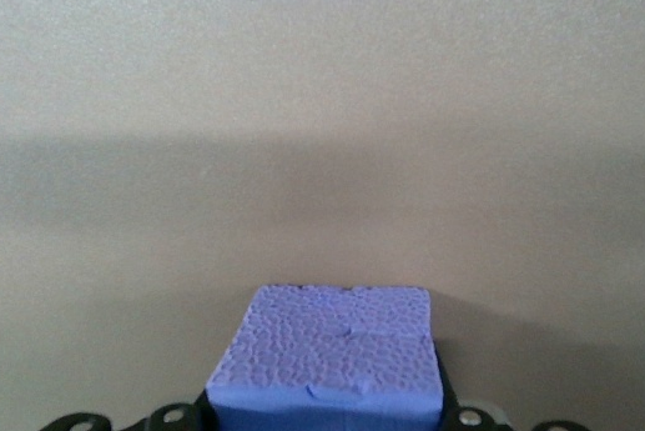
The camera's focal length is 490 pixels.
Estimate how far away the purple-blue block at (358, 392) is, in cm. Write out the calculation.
Physical span ≈ 5.4 cm
Edge pixels: (207, 392), (442, 392)
Apparent span = 442 - 207 = 235 px
Depth = focal length * physical span / apparent span = 490 * 5.4 / 235 = 11.3 cm
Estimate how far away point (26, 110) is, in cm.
15.5
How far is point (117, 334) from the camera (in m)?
0.175
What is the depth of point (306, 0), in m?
0.141
